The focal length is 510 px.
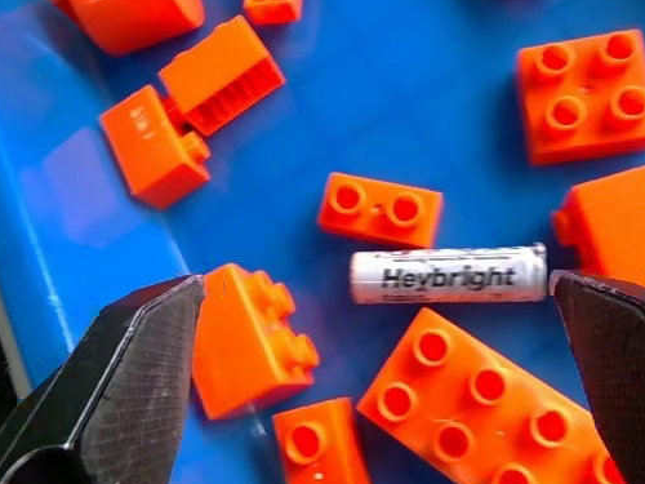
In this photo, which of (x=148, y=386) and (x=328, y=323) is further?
(x=328, y=323)

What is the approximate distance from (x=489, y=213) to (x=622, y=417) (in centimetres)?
6.8

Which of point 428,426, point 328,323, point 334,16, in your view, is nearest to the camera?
point 428,426

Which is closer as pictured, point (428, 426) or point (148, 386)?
point (148, 386)

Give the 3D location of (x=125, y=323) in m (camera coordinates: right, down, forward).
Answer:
(-0.027, 0.011, 0.072)

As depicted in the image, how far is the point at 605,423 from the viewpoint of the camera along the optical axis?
0.266ft

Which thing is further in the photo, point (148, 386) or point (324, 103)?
point (324, 103)

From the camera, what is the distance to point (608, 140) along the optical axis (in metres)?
0.12

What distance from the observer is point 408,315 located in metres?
0.13

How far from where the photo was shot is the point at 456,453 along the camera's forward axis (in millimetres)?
111

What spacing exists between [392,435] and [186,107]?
0.11 m

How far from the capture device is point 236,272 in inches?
4.84

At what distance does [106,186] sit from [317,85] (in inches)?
2.69

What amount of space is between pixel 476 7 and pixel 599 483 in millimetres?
129

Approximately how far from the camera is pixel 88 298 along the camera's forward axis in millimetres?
112

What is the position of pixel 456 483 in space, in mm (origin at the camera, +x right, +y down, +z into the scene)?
(30, 53, 110)

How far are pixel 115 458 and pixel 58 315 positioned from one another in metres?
0.05

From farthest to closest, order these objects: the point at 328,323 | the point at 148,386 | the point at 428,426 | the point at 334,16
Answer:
the point at 334,16 > the point at 328,323 > the point at 428,426 > the point at 148,386

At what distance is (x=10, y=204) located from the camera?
10.9cm

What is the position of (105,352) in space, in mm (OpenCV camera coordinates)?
(-28, 14, 67)

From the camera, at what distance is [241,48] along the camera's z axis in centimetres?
14.9

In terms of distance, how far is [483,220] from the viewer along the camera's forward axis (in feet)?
0.44

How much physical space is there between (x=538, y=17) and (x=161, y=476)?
0.15 metres
